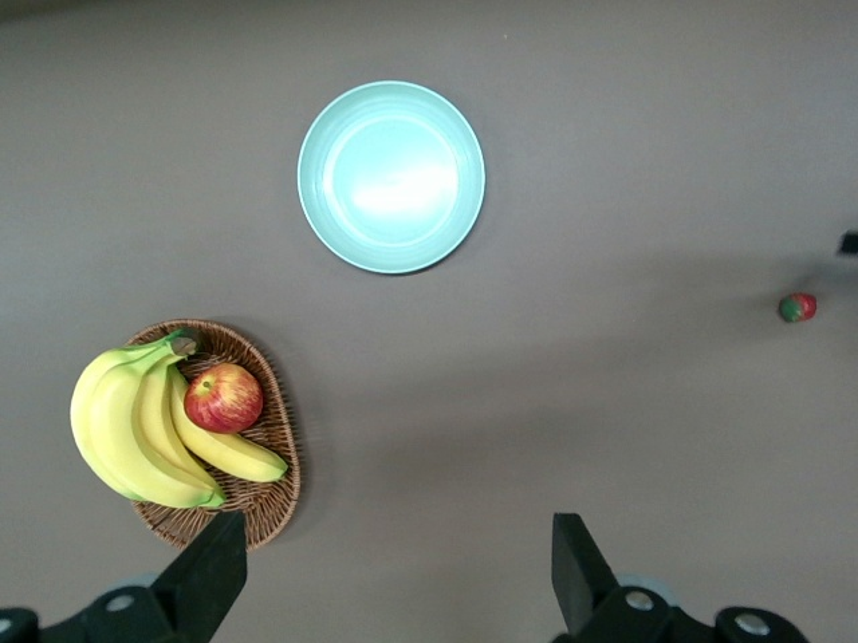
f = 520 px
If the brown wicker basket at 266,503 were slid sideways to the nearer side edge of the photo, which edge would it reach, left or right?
Left
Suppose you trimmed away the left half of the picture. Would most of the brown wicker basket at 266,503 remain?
No
